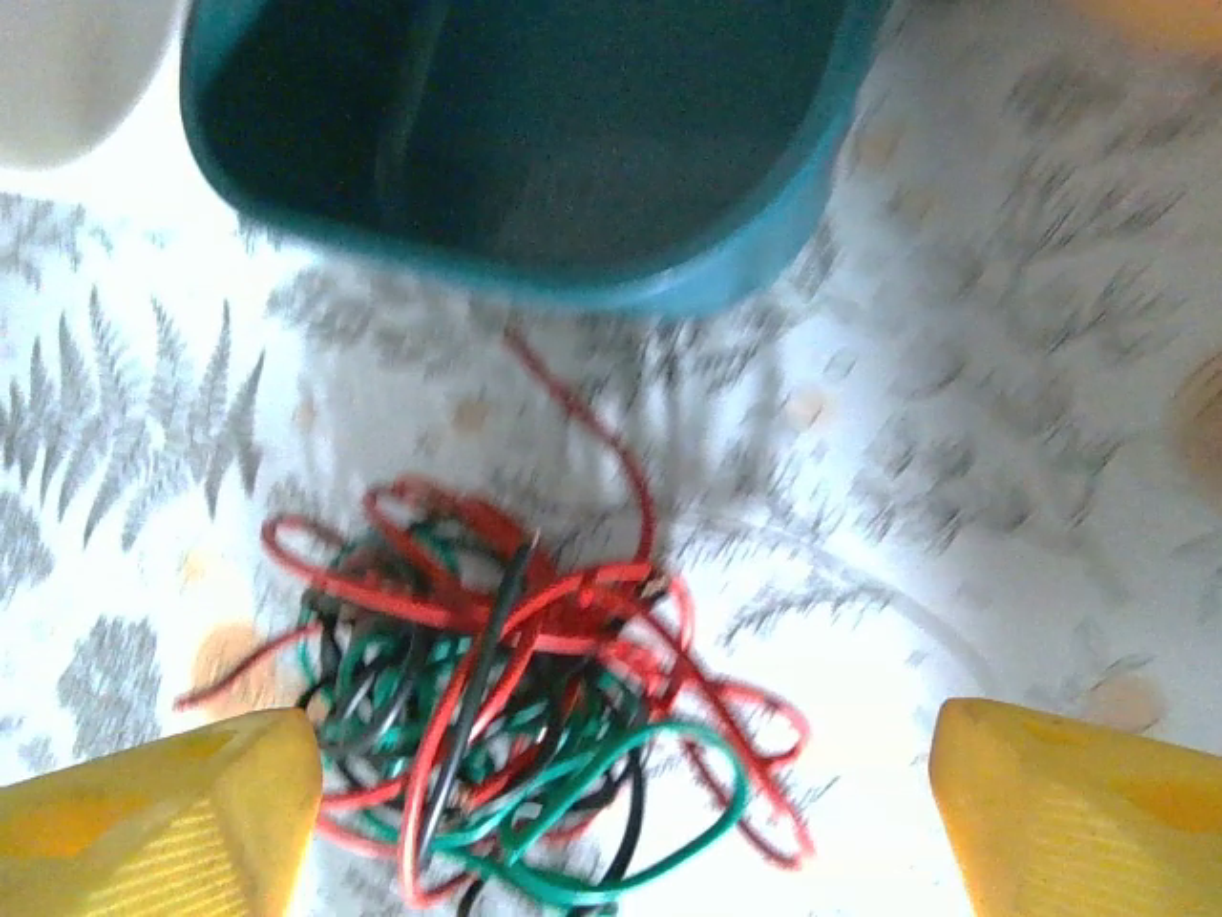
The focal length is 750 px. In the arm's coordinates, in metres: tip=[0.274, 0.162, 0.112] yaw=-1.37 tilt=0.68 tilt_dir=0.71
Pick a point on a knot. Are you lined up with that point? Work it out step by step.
Knot: at (516, 726)
Where the gripper would land if lowered vertically: (767, 652)
Error right in the image ~ -0.049 m
Error up in the image ~ -0.014 m
Image right, in the arm's axes = (cos(yaw), sin(yaw)) = (cos(-1.37), sin(-1.37)) = (0.199, -0.980)
Image up, in the arm's axes = (-sin(yaw), cos(yaw)) = (0.980, 0.199)
Move = error right * image right + error up * image up = -0.049 * (0.199, -0.980) + (-0.014) * (0.980, 0.199) = (-0.023, 0.045) m
New position = tip + move = (0.274, 0.162) + (-0.023, 0.045) = (0.251, 0.207) m
Distance to move = sqrt((-0.023)**2 + 0.045**2) = 0.051 m
Lined up (within 0.02 m)? 0.051 >= 0.02, so no
